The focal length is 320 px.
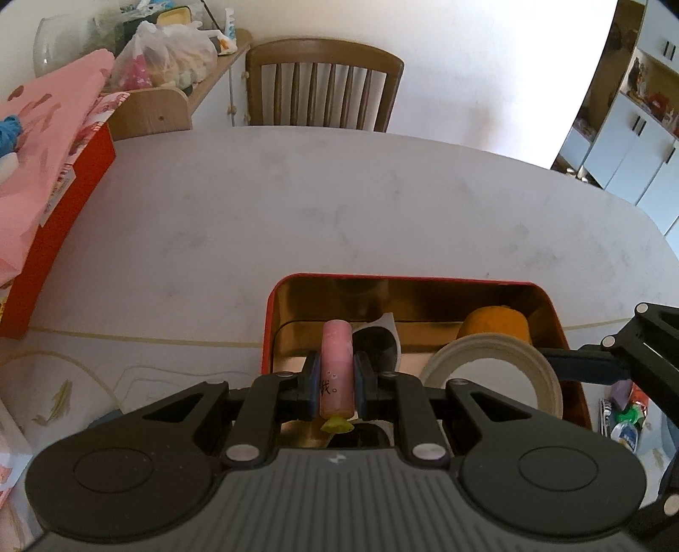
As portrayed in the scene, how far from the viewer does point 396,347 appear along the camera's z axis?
185 millimetres

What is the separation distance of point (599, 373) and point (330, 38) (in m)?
1.03

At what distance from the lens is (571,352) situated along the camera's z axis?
122 mm

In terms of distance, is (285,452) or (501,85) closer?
(285,452)

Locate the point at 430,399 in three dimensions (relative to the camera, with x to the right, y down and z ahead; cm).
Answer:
(2.9, 3.5, 8.8)

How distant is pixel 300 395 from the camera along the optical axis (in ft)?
0.31

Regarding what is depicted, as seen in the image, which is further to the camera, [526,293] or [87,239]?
[87,239]

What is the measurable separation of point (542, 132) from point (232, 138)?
1289mm

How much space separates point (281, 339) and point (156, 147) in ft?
1.11

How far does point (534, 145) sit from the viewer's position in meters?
1.08

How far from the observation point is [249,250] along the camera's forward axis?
0.26 m

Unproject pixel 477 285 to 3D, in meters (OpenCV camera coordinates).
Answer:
(0.089, 0.002, 0.185)

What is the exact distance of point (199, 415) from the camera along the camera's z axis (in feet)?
0.24

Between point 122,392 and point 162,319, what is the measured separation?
6.5 centimetres

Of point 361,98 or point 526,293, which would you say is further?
point 361,98

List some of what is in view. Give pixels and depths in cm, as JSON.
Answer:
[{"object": "white table", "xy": [297, 204], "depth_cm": 30.2}, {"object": "pink tube", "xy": [336, 368], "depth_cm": 14.0}, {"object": "plastic bag", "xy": [170, 55], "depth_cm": 36.5}, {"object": "red tin box", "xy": [268, 323], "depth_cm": 15.0}, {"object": "wooden chair", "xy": [326, 52], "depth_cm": 74.8}]

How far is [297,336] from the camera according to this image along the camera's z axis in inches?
8.19

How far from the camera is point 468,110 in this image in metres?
0.97
